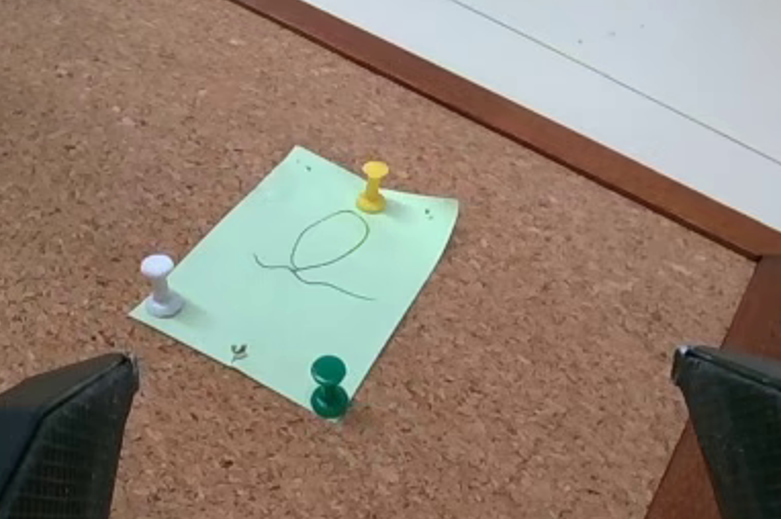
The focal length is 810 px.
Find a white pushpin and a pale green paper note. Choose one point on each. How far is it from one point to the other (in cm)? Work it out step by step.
White pushpin: at (162, 303), depth: about 17.0 cm
Pale green paper note: at (266, 319), depth: about 17.5 cm
Offset in the image plane: about 2.2 cm
Depth offset = 17.5 - 17.0 = 0.5 cm
Distance = sqrt(offset in the image plane^2 + depth offset^2) = sqrt(2.2^2 + 0.5^2) = 2.3 cm
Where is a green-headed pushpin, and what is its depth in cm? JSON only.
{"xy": [330, 401], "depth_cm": 16.0}
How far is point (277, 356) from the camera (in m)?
0.168
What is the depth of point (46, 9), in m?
0.250
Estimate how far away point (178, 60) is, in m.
0.243
